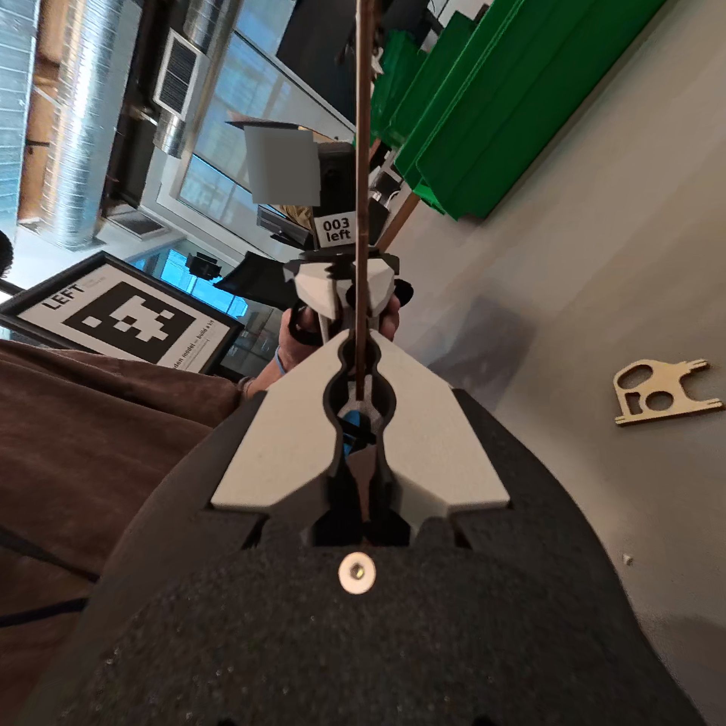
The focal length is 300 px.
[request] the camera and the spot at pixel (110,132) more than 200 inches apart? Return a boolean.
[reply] false
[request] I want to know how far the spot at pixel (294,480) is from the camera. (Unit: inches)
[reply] It's 2.7 inches away.
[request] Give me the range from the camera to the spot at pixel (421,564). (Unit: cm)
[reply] Maybe 5.1 centimetres.
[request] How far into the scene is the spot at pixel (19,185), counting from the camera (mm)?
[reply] I'd say 2324 millimetres.
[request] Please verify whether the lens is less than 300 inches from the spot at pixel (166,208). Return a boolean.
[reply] true
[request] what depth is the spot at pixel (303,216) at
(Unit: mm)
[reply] Roughly 1767 millimetres from the viewpoint.
